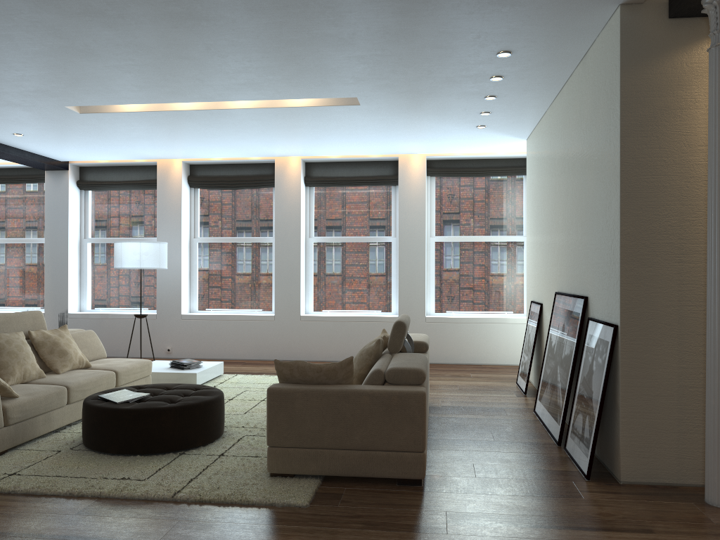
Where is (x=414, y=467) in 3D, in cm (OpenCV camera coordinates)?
(33, 121, 381)

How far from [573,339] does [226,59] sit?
11.5 ft

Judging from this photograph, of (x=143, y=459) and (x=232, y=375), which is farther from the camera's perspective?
(x=232, y=375)

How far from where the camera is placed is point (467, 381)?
24.8 ft

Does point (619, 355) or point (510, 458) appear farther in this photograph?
point (510, 458)

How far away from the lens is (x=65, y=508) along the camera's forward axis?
11.4ft

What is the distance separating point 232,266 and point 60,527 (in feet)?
21.9

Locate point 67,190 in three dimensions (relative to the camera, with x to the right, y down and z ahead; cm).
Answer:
(-455, -124, 968)

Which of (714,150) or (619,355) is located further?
(619,355)

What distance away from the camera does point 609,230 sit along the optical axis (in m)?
4.12

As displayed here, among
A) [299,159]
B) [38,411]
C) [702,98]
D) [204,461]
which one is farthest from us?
[299,159]

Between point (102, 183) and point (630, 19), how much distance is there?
824 centimetres

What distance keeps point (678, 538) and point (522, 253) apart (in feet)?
20.8

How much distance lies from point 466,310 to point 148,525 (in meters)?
6.65

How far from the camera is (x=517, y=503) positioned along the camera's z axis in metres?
3.56

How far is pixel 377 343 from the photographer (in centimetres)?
465

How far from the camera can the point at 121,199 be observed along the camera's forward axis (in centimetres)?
997

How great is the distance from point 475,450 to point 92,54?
165 inches

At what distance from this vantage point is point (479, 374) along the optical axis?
8070 mm

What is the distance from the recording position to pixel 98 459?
169 inches

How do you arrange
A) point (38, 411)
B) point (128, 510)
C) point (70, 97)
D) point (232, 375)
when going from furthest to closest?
1. point (232, 375)
2. point (70, 97)
3. point (38, 411)
4. point (128, 510)

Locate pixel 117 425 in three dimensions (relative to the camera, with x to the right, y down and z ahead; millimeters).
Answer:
(-1696, 1086, 4367)

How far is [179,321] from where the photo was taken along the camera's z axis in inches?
372
